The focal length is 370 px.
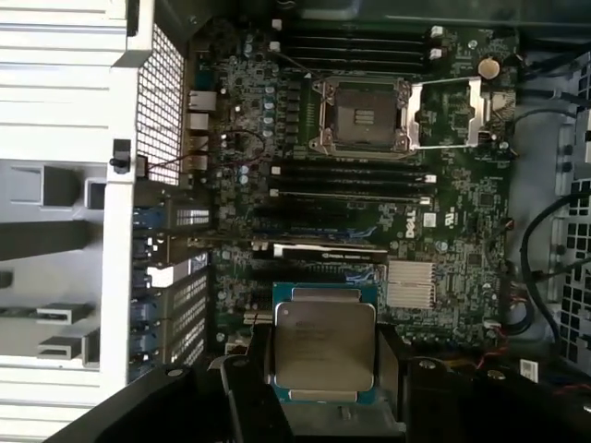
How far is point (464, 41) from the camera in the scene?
347mm

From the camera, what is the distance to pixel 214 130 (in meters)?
0.349

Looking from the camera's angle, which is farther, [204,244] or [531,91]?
[531,91]

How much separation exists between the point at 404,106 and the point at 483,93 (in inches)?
3.13

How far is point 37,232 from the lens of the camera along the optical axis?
0.309 metres

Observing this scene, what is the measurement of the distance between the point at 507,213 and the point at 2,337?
535mm

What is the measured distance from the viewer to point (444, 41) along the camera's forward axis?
1.139 feet

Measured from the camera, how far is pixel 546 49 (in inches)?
14.20

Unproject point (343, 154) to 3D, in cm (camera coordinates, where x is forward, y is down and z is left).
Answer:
(35.0, -6.8, -4.5)

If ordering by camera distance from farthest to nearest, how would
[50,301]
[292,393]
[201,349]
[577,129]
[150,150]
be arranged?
[50,301] → [201,349] → [577,129] → [150,150] → [292,393]

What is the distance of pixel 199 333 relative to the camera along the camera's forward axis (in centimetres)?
33.7

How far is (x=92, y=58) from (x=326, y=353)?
0.389 m

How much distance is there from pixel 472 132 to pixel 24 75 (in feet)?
1.478

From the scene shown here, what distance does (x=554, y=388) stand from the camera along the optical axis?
31.8 centimetres

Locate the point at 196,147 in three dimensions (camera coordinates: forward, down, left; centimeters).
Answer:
(33.8, -7.3, 9.3)

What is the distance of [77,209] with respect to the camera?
0.376 m

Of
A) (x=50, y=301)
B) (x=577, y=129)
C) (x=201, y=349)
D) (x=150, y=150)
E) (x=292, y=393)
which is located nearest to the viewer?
(x=292, y=393)

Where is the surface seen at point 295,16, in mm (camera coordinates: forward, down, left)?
(342, -198, 1)

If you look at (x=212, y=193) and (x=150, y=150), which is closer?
(x=150, y=150)

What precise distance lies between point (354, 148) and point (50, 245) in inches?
11.61

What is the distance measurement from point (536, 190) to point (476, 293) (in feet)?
0.399

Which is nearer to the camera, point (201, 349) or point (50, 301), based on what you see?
point (201, 349)

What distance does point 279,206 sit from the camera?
1.159ft
